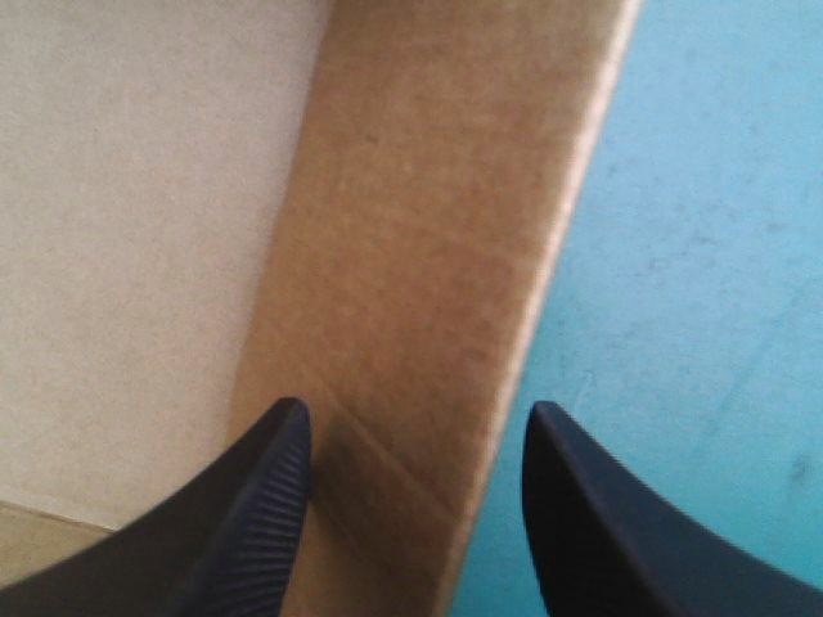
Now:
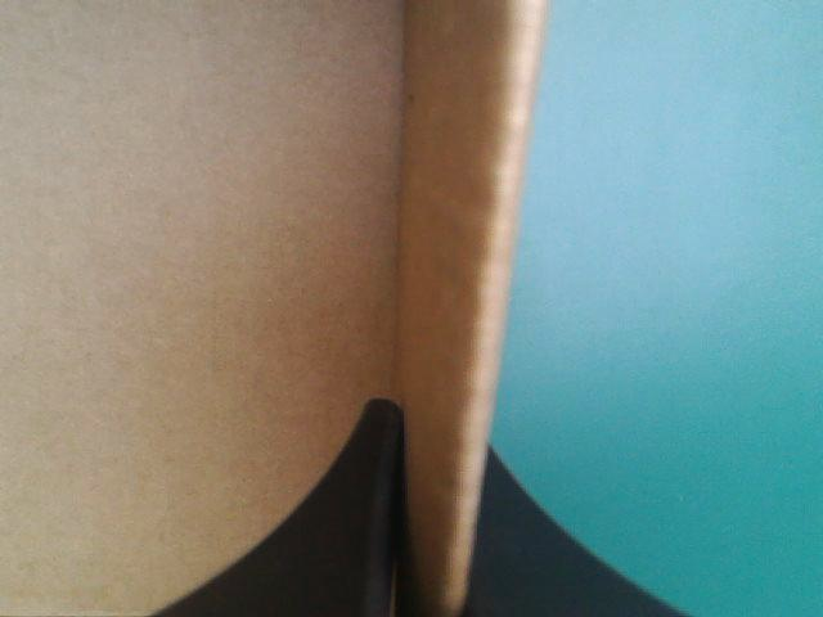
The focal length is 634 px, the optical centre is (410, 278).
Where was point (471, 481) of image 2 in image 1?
moved
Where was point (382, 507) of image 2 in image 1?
on the gripper
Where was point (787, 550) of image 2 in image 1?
out of view
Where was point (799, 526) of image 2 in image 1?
out of view
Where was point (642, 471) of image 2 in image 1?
out of view
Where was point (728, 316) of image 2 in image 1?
out of view
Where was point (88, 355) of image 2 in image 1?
out of view
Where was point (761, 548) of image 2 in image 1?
out of view
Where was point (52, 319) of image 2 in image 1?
out of view
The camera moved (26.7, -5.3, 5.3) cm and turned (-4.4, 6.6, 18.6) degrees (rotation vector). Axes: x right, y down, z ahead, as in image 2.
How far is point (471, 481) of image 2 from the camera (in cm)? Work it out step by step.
In image 1: it moved, so can't triangulate
Estimated depth ≈ 6.6 cm
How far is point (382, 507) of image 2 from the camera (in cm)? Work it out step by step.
In image 1: it moves with the camera, so can't triangulate
Estimated depth ≈ 8.3 cm
